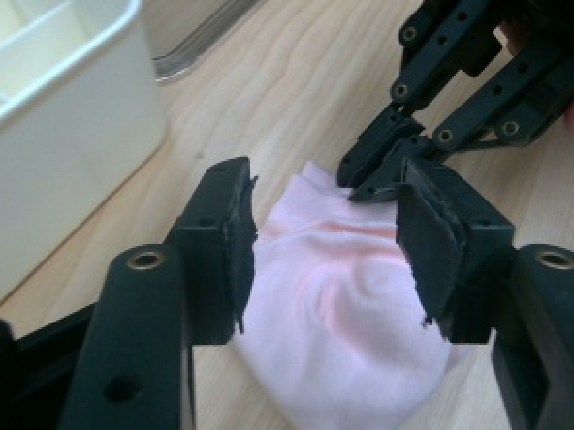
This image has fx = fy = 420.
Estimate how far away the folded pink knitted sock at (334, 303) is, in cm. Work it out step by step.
Physical size ≈ 9.6 cm
Opposite edges: (267, 219), (417, 407)
Size in the image = √((417 - 267)² + (407 - 219)²) = 241 px
Distance from the camera = focal length · physical size / size in the image = 420 · 9.6 / 241 = 16.7 cm
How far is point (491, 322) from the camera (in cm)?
7.9
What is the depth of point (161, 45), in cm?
25.0
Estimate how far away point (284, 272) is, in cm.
17.7
